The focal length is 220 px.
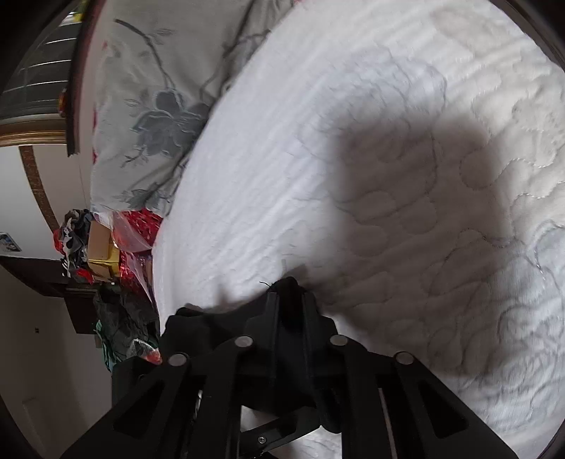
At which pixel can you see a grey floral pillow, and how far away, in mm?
(148,116), 287 mm

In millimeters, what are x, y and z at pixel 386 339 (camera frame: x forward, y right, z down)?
(86, 50, 52)

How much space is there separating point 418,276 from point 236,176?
0.190 m

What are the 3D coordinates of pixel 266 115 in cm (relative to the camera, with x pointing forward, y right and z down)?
(18.1, -1.6, -10.5)

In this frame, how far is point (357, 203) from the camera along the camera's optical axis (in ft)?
0.345

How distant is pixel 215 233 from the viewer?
247 mm

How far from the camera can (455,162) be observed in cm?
6.5

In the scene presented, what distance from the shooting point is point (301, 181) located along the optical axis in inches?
5.45

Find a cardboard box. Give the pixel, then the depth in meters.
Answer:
[100,244], 0.907 meters

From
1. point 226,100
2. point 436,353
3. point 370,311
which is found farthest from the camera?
point 226,100

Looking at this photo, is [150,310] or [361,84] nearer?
[361,84]

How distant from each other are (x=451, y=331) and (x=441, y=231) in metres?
0.042

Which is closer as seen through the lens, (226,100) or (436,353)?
(436,353)

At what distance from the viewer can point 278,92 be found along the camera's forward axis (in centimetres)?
16.9

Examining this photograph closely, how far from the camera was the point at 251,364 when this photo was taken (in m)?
0.068

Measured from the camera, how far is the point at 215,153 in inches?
10.84

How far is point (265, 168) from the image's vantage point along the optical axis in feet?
0.568

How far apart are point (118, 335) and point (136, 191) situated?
72.8cm
